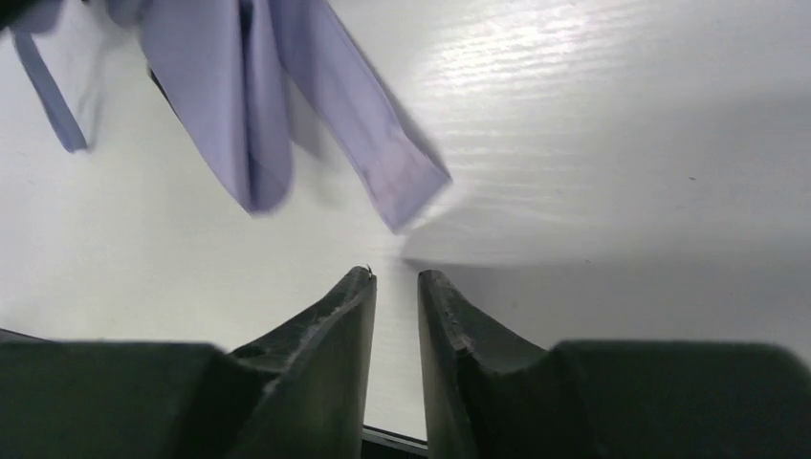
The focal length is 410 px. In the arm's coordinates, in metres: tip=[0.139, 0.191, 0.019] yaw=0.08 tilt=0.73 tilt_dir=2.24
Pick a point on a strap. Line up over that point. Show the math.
Strap: pixel (42, 91)
Spot straight below the gripper: (412, 265)
Offset right in the picture ≈ -0.251 m
Offset up in the picture ≈ 0.069 m
Picture right, in the arm's axes = (cos(yaw), sin(yaw)) = (cos(0.08), sin(0.08)) = (0.997, 0.080)
Picture up, in the arm's axes = (-sin(yaw), cos(yaw)) = (-0.080, 0.997)
Move = offset right × picture right + offset up × picture up = -0.251 × (0.997, 0.080) + 0.069 × (-0.080, 0.997) = (-0.256, 0.049) m
New position = tip + move = (0.139, 0.191) + (-0.256, 0.049) = (-0.117, 0.240) m
Length of the move = √((-0.256)² + 0.049²) = 0.261 m
Lined up before the move (within 0.02 m)? 0.261 ≥ 0.02, so no
